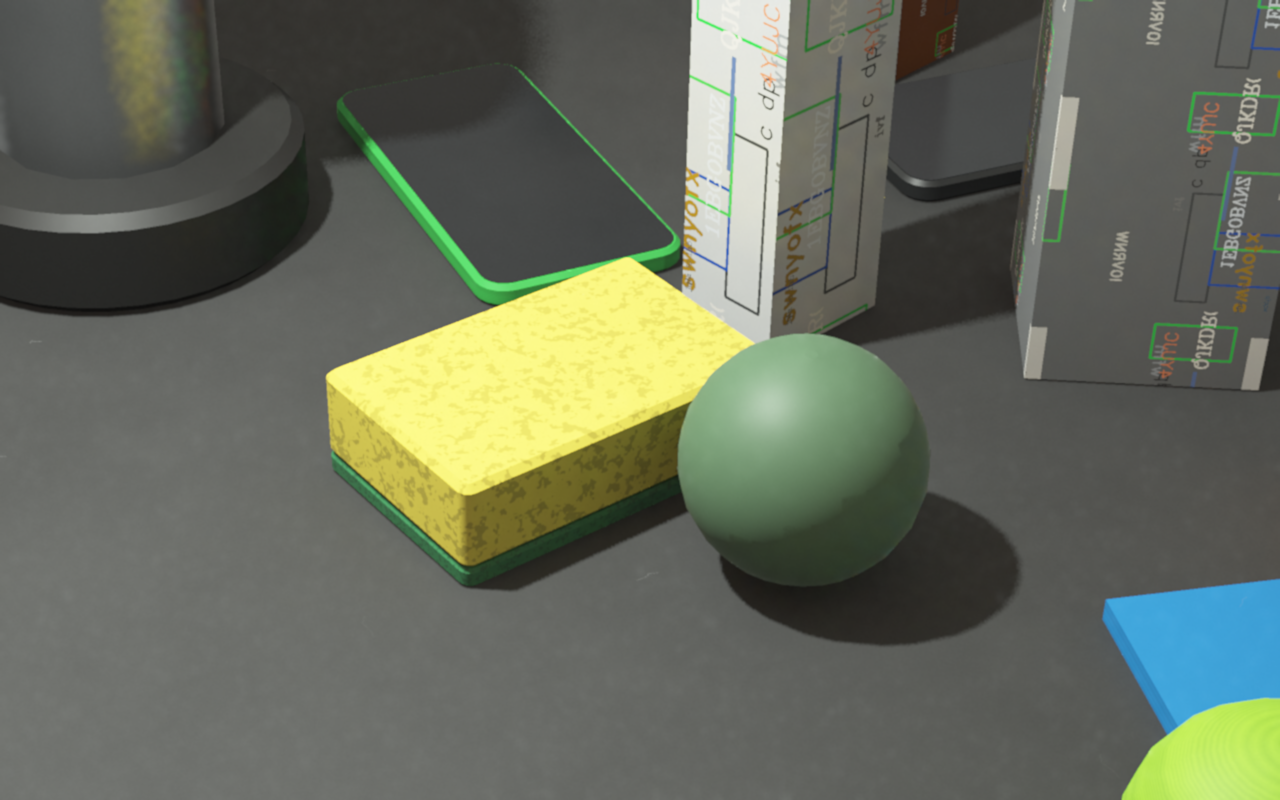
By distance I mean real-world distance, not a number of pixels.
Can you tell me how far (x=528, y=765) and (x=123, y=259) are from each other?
0.788 ft

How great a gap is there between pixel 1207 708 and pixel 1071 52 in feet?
0.62

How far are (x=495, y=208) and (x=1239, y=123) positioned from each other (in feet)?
0.81

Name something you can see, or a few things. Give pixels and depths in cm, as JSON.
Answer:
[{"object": "ball", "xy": [804, 460], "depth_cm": 59.9}, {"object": "sponge", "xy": [528, 417], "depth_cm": 64.6}]

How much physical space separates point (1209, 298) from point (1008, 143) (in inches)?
5.78

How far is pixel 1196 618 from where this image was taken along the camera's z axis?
62.3 centimetres

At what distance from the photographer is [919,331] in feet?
2.45

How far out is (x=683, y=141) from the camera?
2.781 ft

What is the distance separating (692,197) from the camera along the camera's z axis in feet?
2.38

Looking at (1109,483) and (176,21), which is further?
(176,21)

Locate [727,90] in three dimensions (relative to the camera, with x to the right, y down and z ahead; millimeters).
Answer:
(25, -90, 695)

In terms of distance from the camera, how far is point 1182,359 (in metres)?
0.72

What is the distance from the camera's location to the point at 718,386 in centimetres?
61.8

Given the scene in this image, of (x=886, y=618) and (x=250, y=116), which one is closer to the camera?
(x=886, y=618)

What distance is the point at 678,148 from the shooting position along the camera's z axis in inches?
33.20

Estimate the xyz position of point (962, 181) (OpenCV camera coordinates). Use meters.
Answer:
(0.110, -0.075, 0.814)

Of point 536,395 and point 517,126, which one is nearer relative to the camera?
point 536,395

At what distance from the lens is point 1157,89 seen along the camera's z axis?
66.9 cm
